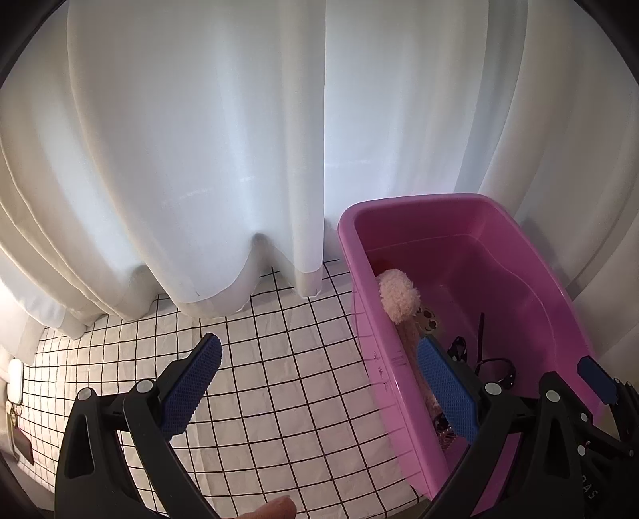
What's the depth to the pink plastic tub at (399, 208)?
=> 266 mm.
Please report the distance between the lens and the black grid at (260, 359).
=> 335 mm.
